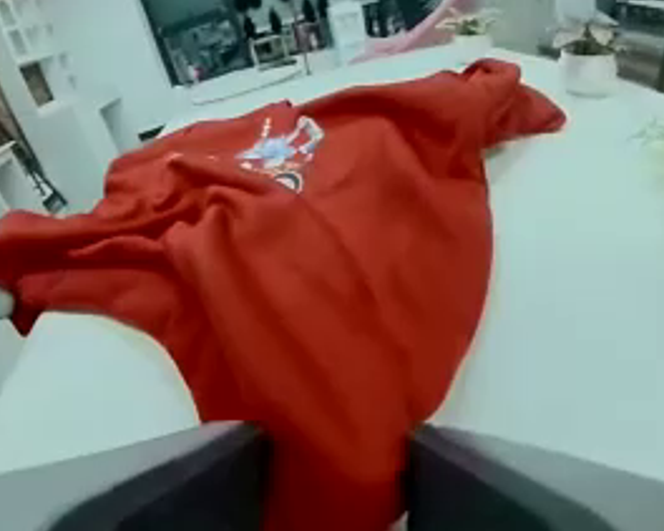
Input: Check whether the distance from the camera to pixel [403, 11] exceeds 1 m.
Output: yes
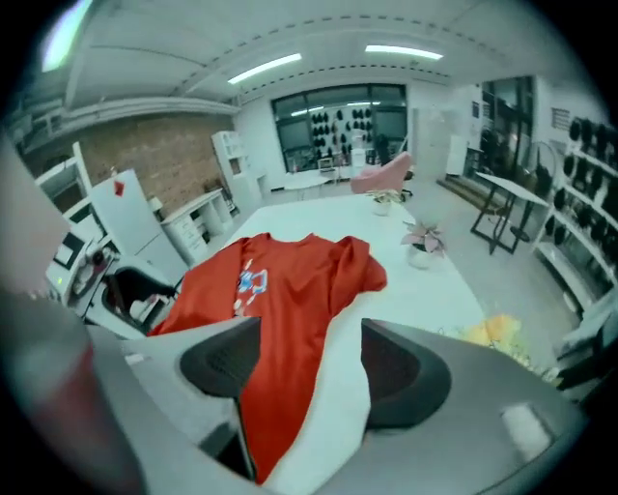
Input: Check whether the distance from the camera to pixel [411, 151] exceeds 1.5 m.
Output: yes
